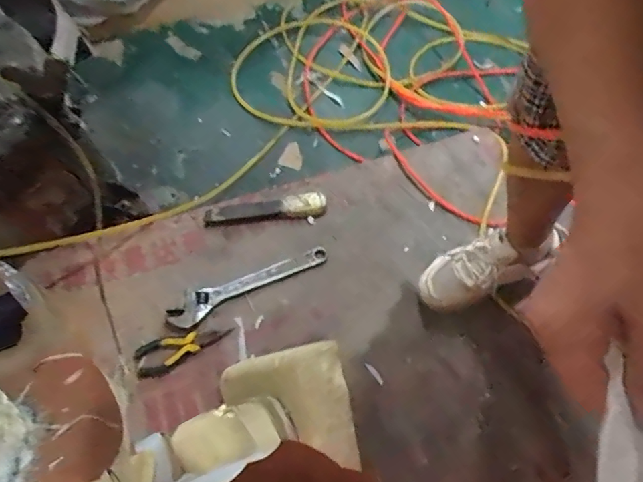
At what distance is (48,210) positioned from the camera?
2.651 ft

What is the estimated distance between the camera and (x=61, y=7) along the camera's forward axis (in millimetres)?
1037

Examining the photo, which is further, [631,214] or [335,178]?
[335,178]

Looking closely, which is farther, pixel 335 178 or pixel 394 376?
pixel 335 178

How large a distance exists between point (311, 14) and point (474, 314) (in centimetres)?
90.7

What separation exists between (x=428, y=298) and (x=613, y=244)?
0.603 metres

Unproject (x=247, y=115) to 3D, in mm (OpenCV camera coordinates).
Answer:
(-175, -296, 1185)

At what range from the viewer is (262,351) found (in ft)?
2.669

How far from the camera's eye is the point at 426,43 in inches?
49.69

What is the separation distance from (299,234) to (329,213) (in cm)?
6.6

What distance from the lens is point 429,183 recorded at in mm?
940

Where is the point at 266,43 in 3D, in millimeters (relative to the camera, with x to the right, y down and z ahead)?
(-138, -495, 1252)

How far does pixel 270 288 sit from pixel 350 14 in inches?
32.49

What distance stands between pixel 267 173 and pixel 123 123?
1.018 ft

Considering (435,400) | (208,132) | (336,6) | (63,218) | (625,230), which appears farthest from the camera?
(336,6)

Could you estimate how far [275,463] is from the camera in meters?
0.404

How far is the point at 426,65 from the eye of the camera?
1236mm

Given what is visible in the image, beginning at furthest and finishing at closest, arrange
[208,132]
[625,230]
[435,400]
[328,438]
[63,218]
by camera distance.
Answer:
[208,132]
[63,218]
[435,400]
[328,438]
[625,230]

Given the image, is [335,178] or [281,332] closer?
[281,332]

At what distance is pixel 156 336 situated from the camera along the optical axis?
2.729 feet

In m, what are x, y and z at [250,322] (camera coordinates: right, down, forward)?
(-0.115, 0.132, 0.815)

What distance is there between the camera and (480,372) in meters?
0.772

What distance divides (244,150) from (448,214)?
0.576m
